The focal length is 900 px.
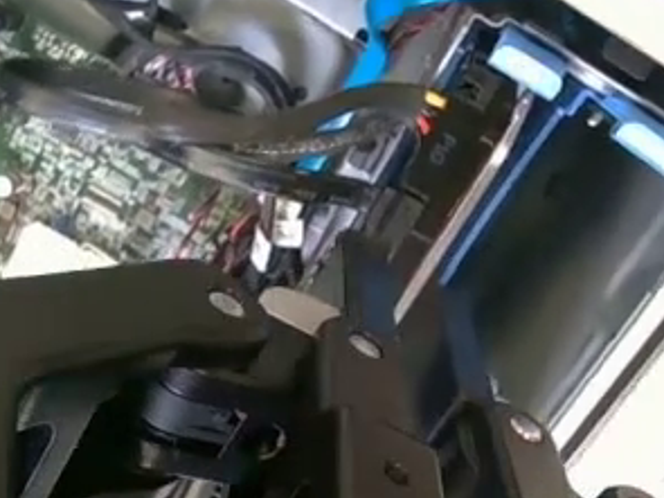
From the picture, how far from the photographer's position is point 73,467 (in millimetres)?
100

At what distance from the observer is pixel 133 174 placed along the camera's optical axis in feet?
1.187

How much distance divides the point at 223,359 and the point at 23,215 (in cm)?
28.6

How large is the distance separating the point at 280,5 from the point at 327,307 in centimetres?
23.7

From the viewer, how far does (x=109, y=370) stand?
9.7 centimetres

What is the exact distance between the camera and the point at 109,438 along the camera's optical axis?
0.343 ft

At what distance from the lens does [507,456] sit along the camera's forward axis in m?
0.113

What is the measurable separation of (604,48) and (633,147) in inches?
0.88

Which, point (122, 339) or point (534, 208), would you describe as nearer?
point (122, 339)

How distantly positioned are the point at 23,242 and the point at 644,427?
0.275 m

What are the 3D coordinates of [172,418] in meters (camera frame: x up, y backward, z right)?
(-0.020, -0.105, -0.019)

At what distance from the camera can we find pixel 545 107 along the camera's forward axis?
0.226 m

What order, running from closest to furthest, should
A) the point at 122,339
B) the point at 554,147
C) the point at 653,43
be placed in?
the point at 122,339
the point at 653,43
the point at 554,147

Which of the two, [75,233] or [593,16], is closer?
[593,16]

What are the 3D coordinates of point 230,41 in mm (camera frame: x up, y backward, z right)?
(79, -352, -39)

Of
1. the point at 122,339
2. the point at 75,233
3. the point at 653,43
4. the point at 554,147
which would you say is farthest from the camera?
the point at 75,233

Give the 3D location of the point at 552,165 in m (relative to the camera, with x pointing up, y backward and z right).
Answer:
(0.031, -0.342, 0.084)

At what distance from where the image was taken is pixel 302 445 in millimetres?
103

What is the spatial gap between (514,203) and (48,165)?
0.186 metres

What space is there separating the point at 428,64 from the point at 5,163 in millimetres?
217

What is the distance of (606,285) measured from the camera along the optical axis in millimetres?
237

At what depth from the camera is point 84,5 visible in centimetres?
35.5

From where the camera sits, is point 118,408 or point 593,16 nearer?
point 118,408
